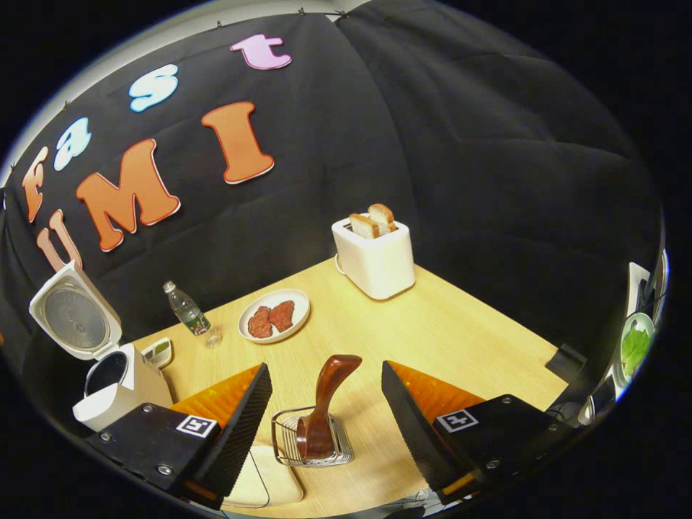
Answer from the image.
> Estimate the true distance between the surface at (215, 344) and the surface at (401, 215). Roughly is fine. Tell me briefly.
Close to 0.81 m.
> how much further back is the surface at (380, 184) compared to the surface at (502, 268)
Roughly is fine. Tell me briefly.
By about 0.16 m.
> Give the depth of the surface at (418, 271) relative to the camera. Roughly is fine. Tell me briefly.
Depth: 0.58 m.
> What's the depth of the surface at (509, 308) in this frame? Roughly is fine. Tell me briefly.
Estimated at 0.66 m.
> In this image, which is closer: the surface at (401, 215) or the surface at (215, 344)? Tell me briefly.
The surface at (215, 344) is in front.
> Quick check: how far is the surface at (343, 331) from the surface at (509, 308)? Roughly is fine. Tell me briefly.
Around 0.63 m.
